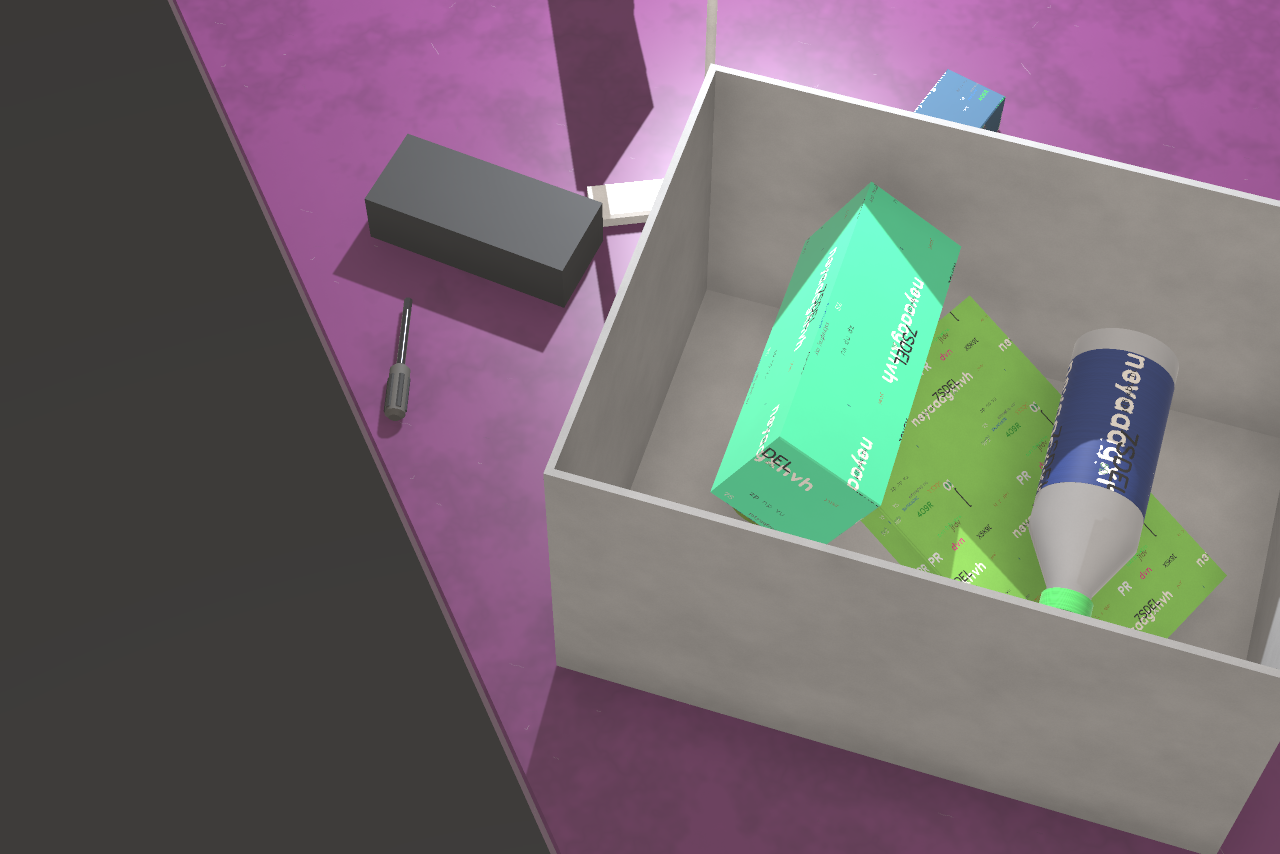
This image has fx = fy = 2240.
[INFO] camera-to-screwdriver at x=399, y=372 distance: 1.46 metres
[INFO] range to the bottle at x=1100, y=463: 1.28 metres
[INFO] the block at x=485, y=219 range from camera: 1.49 metres
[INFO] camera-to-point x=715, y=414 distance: 1.45 metres
